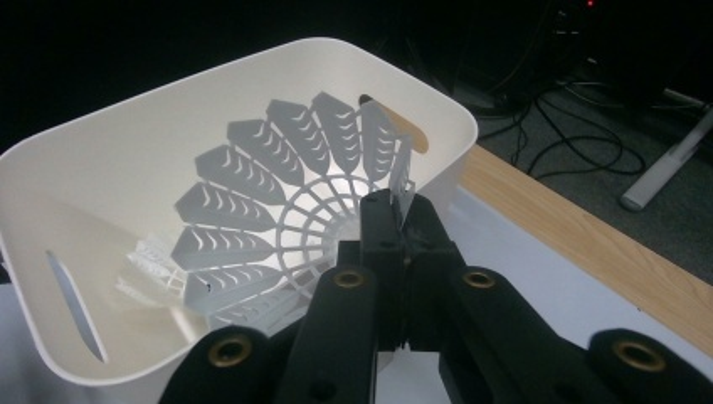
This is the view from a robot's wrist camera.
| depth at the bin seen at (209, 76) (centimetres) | 27 |
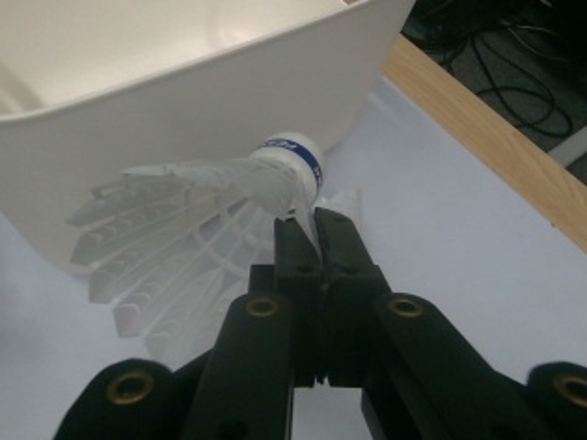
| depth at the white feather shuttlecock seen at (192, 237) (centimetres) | 14 |
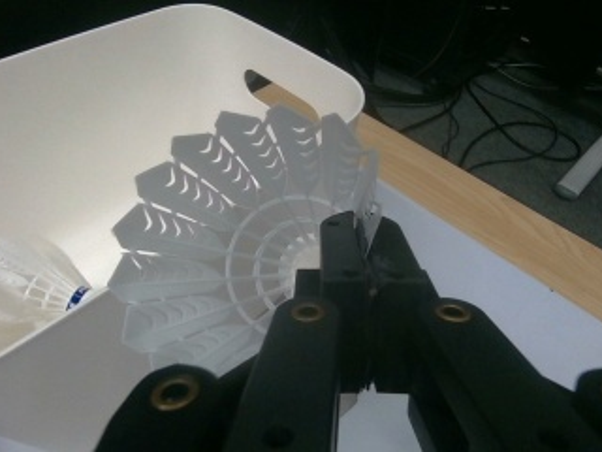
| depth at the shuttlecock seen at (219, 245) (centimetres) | 16 |
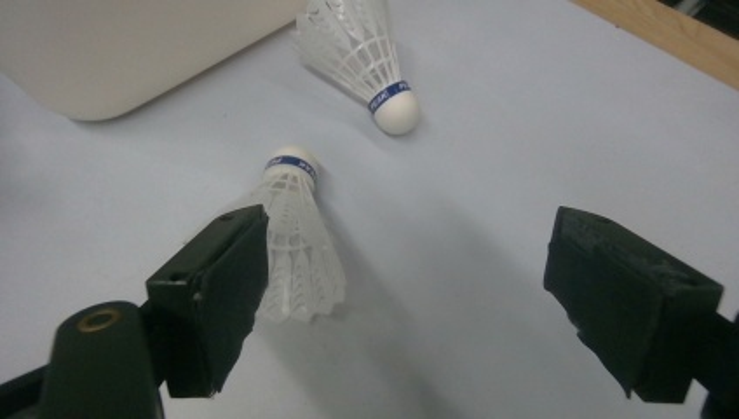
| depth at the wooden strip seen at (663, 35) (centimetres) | 31 |
